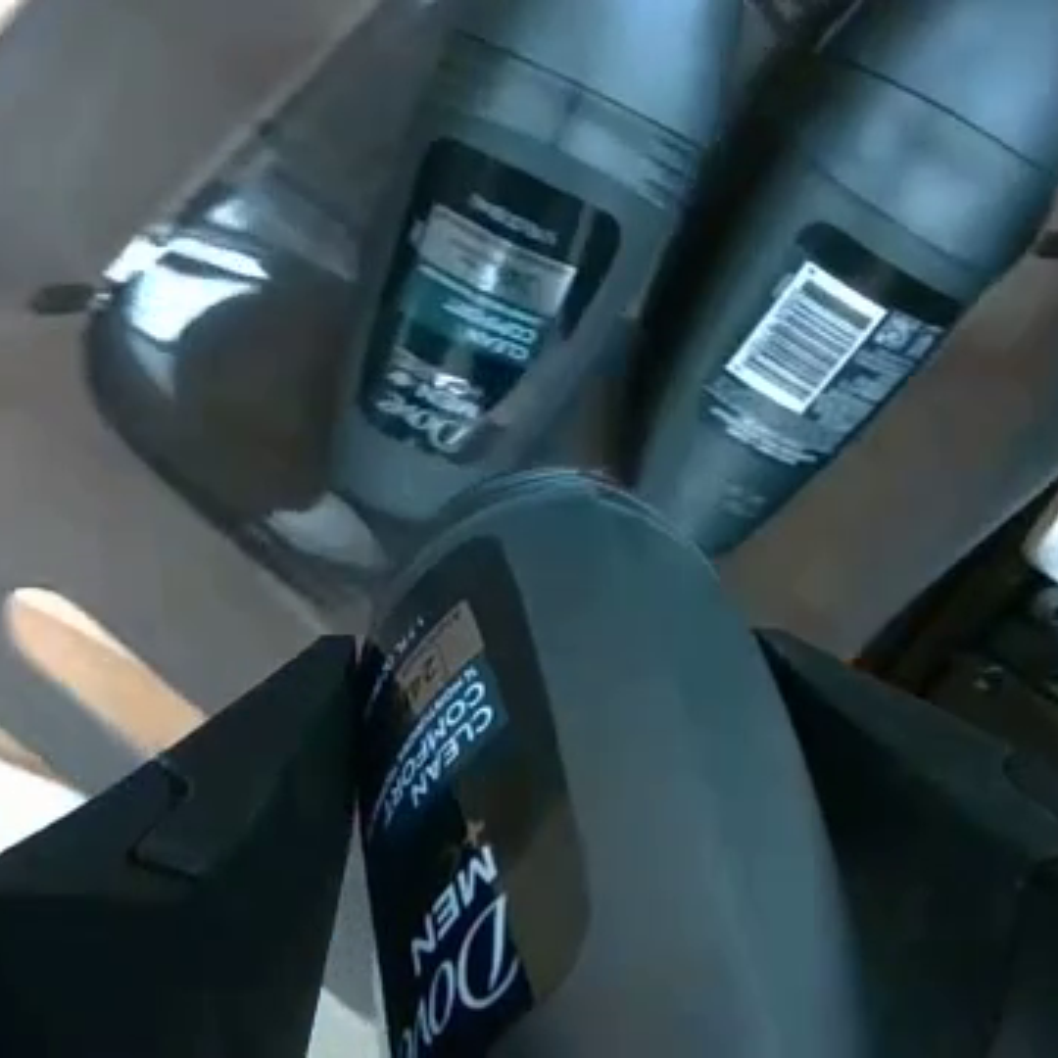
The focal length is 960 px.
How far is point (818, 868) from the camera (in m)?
0.070
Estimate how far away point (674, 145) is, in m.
0.146
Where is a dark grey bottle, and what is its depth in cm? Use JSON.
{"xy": [950, 89], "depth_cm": 14.1}
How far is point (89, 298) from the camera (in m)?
0.188
